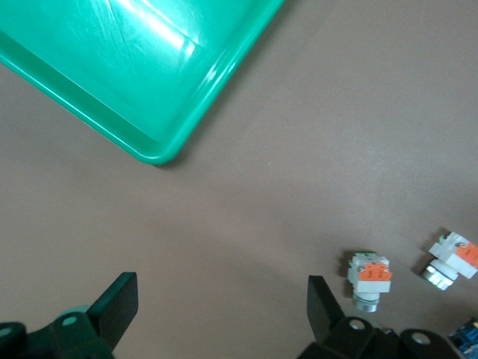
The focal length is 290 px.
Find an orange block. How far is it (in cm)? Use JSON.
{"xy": [376, 272], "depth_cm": 31.5}
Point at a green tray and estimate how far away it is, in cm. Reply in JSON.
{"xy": [140, 67], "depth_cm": 29.3}
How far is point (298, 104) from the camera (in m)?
0.302
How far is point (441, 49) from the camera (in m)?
0.291
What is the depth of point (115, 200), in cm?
32.4
